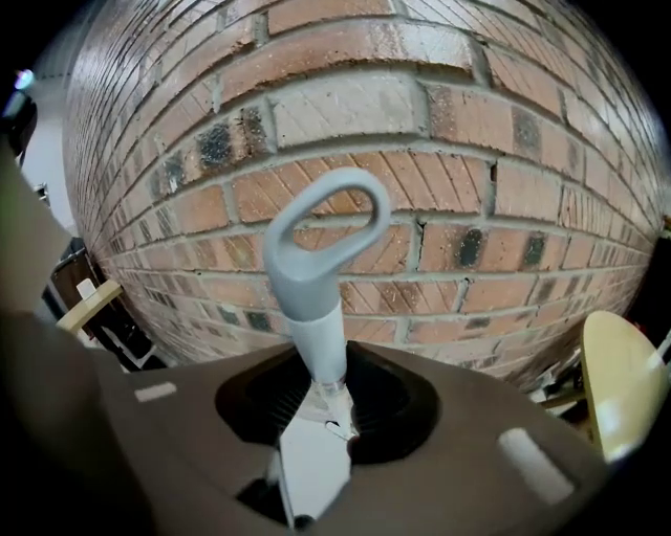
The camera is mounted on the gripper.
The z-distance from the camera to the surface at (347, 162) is 11.1 cm.
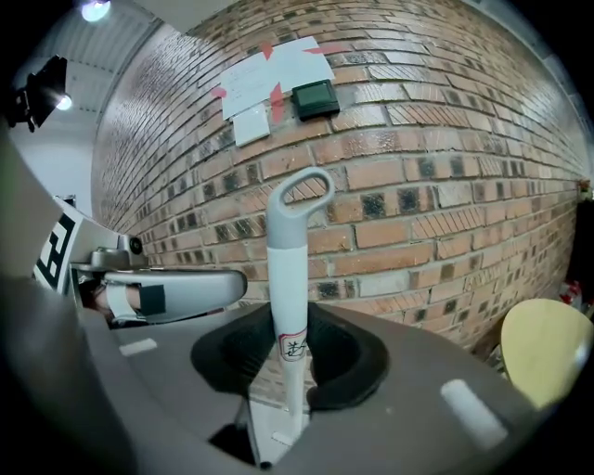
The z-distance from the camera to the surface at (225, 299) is 9.2 cm.
